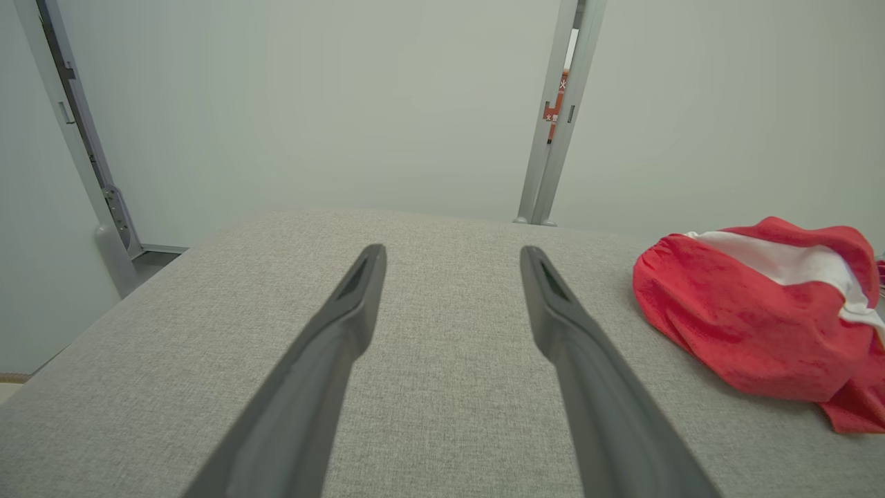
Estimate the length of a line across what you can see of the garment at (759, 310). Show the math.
Actual size ≈ 13.1 cm
Endpoints: (759, 223), (759, 395)
Apparent size = 395 − 223 = 172 px
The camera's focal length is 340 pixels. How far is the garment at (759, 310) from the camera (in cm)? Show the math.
Distance from the camera = focal length × actual size / apparent size = 340 × 13.1 / 172 = 25.9 cm
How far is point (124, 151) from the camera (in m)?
0.745
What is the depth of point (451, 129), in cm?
71.4
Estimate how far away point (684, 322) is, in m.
0.274
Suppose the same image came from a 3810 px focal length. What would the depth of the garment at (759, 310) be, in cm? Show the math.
Distance from the camera = focal length × actual size / apparent size = 3810 × 13.1 / 172 = 290.2 cm
